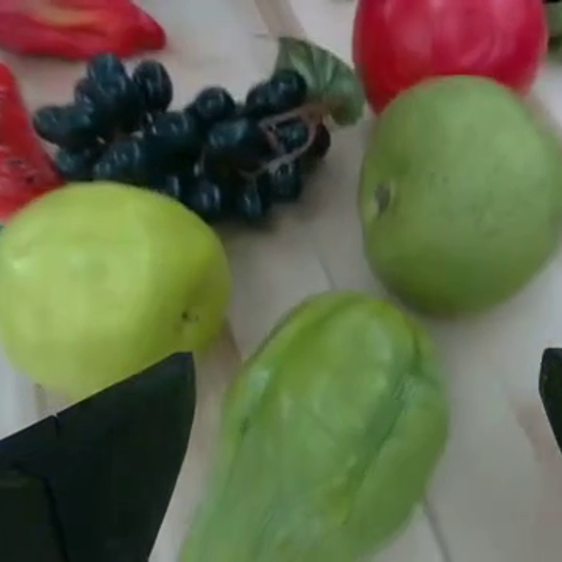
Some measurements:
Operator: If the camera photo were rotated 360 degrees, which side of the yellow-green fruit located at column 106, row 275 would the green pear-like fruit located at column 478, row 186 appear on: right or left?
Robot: right
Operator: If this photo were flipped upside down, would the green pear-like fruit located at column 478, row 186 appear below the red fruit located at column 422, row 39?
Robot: no
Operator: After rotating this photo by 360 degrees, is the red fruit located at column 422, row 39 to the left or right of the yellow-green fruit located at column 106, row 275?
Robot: right
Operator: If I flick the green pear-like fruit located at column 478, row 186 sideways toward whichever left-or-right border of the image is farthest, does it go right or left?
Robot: left
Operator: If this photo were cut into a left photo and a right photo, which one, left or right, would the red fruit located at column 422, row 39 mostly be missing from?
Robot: left
